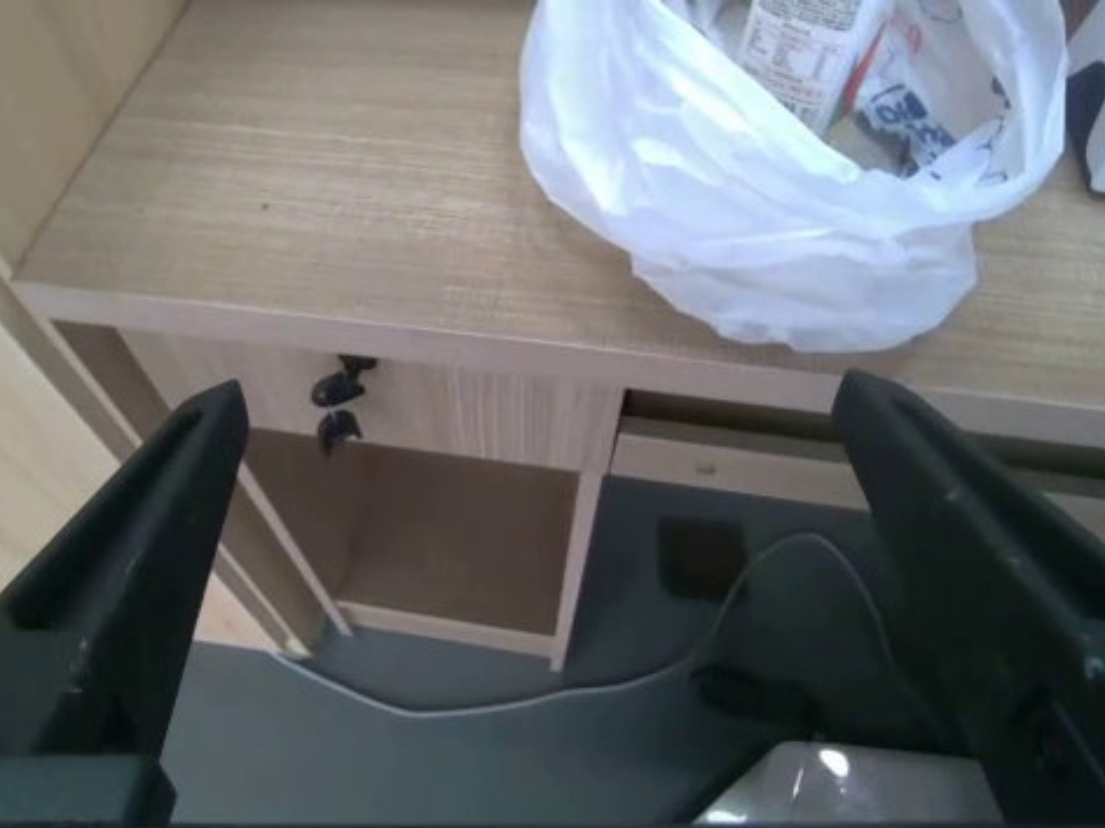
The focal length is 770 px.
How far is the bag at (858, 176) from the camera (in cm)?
31.5
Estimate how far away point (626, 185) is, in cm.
30.3
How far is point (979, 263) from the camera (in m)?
0.367
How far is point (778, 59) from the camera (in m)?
0.369
